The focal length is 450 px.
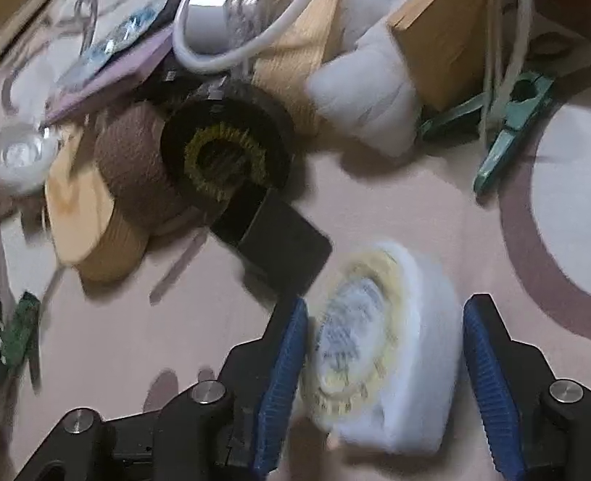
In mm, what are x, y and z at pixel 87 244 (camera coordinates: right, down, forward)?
(-85, 3, 167)

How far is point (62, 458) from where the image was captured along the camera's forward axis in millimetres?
66

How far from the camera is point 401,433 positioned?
8.4 cm

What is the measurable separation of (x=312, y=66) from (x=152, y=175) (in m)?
0.070

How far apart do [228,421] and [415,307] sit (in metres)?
0.046

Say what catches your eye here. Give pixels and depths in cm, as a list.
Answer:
- wooden block (443, 30): 11.4 cm

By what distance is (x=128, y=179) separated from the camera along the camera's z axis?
6.25 inches

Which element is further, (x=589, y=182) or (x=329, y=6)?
(x=329, y=6)

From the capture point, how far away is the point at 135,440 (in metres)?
0.077

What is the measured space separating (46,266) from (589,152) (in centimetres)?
25.4

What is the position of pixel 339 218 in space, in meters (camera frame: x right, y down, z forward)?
(0.014, -0.007, 0.145)

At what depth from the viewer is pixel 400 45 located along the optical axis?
11.4 centimetres

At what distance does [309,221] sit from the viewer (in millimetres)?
151

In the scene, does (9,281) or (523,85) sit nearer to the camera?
(523,85)

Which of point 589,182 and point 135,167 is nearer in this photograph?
point 589,182

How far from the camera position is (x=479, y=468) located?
8.7 centimetres

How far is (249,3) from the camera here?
0.471 feet

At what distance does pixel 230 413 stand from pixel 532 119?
4.75 inches
